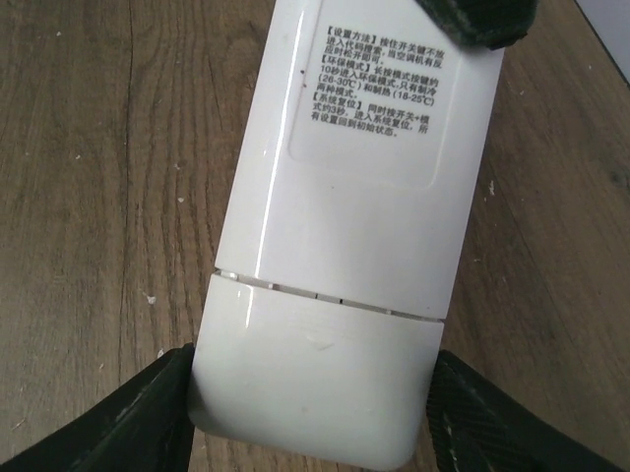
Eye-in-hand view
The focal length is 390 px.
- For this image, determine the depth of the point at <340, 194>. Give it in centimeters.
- 8.2 centimeters
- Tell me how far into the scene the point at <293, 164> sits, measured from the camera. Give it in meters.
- 0.082 meters
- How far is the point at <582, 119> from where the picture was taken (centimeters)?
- 38.9 centimeters
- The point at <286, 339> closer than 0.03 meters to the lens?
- no
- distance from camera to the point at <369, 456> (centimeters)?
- 8.2 centimeters
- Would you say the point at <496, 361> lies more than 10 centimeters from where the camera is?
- yes
